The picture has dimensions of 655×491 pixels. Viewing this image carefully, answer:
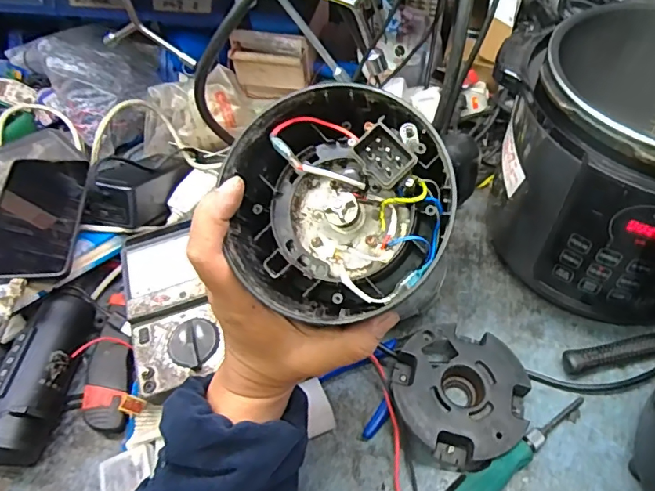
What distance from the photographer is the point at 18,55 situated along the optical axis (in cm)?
73.1

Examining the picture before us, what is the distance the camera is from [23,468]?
463 mm

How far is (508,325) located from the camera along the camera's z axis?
515 mm

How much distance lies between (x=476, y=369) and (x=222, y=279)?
0.282m

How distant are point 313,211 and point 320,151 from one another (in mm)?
40

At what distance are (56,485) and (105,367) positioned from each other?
0.106 m

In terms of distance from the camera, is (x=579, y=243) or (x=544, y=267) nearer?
(x=579, y=243)

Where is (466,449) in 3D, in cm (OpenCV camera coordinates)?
(12.4, 18.1, 41.8)

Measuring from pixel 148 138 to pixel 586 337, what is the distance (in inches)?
23.75

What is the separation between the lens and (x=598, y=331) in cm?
50.1

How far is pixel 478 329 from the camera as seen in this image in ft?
1.682

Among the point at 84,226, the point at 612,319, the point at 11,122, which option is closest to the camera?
the point at 612,319

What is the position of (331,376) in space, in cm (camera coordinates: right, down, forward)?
(0.5, 13.3, 49.3)

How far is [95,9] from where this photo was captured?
0.726m

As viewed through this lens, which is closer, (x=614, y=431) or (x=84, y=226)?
(x=614, y=431)

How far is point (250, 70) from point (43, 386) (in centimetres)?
47.1

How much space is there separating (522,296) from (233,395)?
348 millimetres

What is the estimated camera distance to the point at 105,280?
57.2 centimetres

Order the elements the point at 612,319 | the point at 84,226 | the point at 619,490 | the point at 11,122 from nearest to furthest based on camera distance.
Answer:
the point at 619,490 < the point at 612,319 < the point at 84,226 < the point at 11,122

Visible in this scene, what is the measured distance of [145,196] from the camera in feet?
1.839

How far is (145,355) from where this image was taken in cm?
48.1

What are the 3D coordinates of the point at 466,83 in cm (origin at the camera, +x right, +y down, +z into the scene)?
(18.8, -21.8, 63.6)

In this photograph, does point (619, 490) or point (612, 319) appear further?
point (612, 319)
